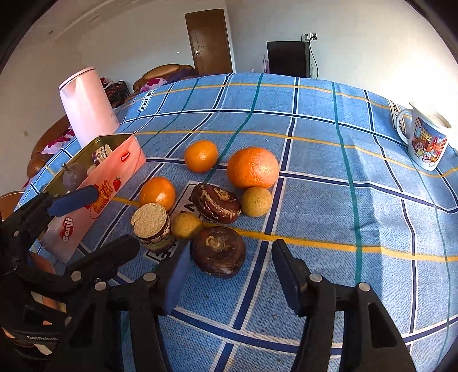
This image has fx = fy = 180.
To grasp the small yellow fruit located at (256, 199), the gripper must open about 2.4 cm.
